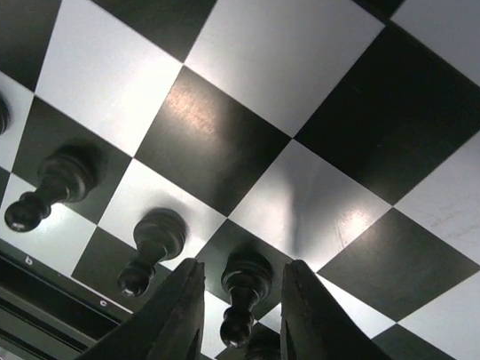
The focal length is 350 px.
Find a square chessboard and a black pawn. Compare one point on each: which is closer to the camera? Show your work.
Square chessboard: pixel (318, 100), depth ≈ 7.9 cm
Black pawn: pixel (160, 235), depth ≈ 10.0 cm
Compare the depths: 7.9 < 10.0
Answer: square chessboard
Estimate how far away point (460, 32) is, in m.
0.068
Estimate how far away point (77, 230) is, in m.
0.115
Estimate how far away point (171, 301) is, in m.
0.064
